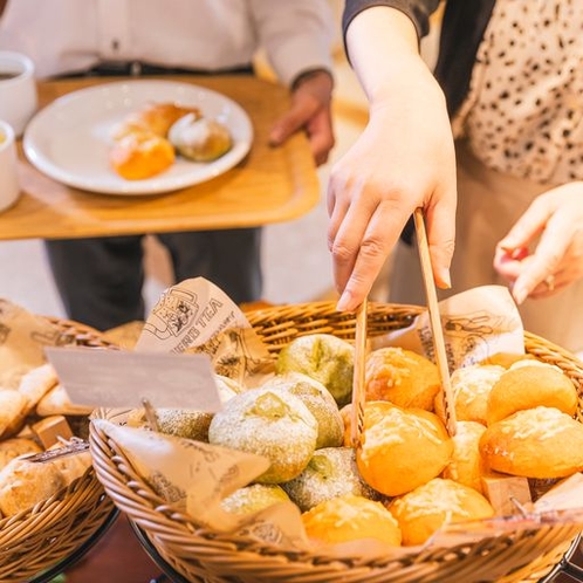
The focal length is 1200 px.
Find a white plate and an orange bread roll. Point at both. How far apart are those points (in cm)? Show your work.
White plate: at (95, 119), depth ≈ 131.7 cm
Orange bread roll: at (437, 508), depth ≈ 75.5 cm
Difference across the image ≈ 44.7 cm
Depth difference = 131.7 - 75.5 = 56.2 cm
Straight-line distance = sqrt(difference across the image^2 + depth difference^2) = sqrt(44.7^2 + 56.2^2) = 71.8 cm
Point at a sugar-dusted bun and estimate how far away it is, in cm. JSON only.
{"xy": [268, 431], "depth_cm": 77.0}
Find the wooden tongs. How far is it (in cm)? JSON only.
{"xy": [437, 344], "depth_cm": 80.3}
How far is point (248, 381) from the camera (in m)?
0.915
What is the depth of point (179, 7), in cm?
135.4
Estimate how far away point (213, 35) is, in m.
1.388
